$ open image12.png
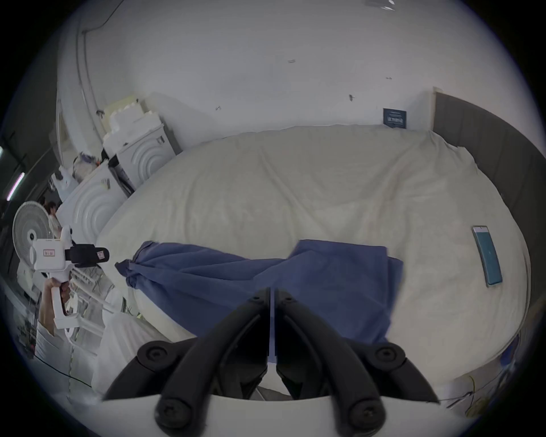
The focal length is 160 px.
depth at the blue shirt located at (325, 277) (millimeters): 233
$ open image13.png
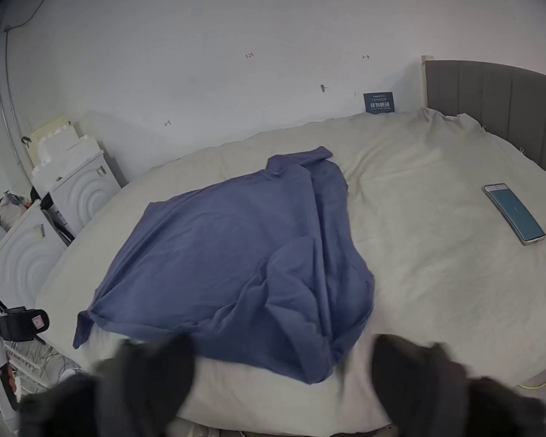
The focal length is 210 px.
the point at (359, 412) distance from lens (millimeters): 128
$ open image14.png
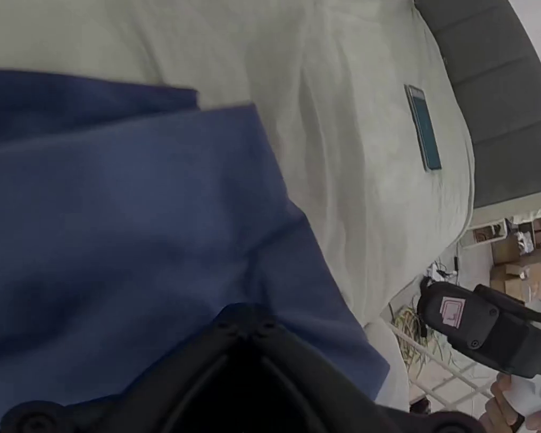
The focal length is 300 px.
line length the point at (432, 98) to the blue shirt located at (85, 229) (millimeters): 665
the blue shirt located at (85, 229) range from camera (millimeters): 122
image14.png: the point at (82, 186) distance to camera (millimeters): 122
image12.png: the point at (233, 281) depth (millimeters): 264
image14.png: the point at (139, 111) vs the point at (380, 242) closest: point at (139, 111)
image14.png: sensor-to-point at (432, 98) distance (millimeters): 557
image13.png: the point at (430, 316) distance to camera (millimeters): 174
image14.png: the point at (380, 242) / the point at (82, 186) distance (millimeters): 296
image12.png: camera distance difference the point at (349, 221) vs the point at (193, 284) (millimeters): 48
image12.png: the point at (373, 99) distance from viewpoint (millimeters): 721
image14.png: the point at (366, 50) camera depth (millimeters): 397
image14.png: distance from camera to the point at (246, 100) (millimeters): 218
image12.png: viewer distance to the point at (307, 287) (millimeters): 229
